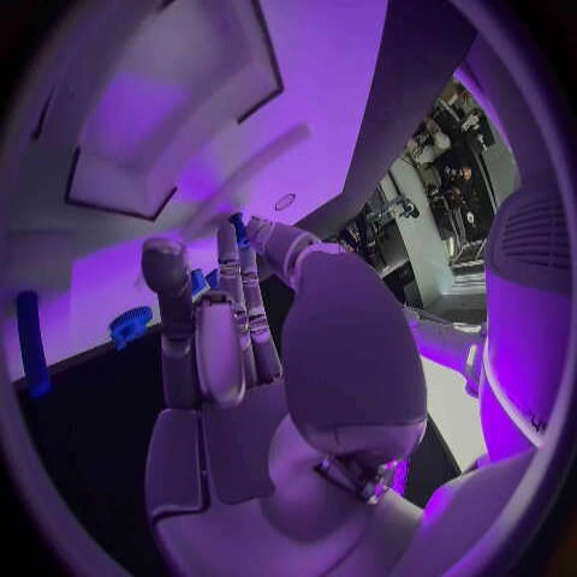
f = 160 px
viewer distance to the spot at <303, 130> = 8.3 cm
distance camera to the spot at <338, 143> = 11.2 cm
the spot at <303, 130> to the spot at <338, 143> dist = 4.8 cm
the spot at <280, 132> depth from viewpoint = 7.7 cm
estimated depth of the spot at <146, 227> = 7.3 cm
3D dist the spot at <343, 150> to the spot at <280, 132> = 8.2 cm
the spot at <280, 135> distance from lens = 7.8 cm
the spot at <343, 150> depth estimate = 12.6 cm
